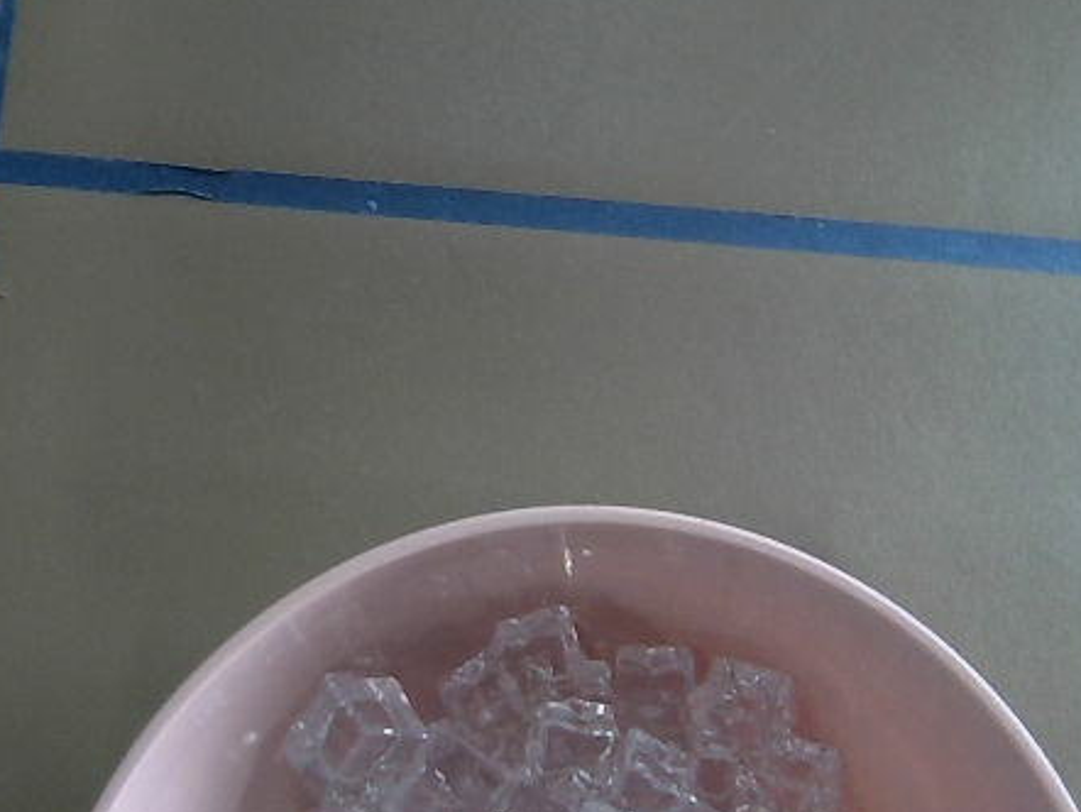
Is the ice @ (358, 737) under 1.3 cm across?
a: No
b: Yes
a

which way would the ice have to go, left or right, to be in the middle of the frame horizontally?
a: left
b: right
b

